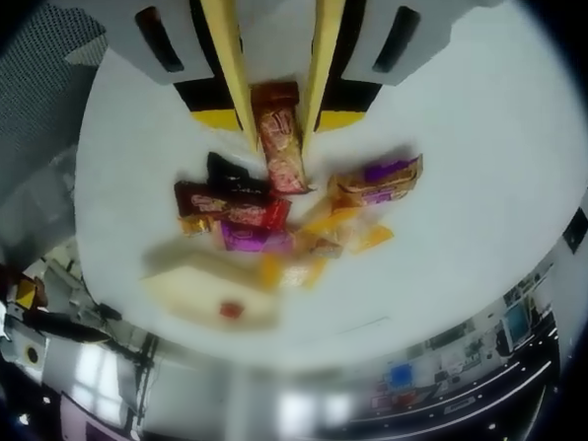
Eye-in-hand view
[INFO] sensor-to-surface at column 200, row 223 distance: 18.0 centimetres.
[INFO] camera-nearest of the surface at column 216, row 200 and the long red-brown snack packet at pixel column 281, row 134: The long red-brown snack packet at pixel column 281, row 134.
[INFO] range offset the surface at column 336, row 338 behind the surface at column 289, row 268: 26.6 centimetres.
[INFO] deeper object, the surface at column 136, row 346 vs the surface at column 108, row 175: The surface at column 136, row 346.
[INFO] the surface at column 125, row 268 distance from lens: 25.9 centimetres.
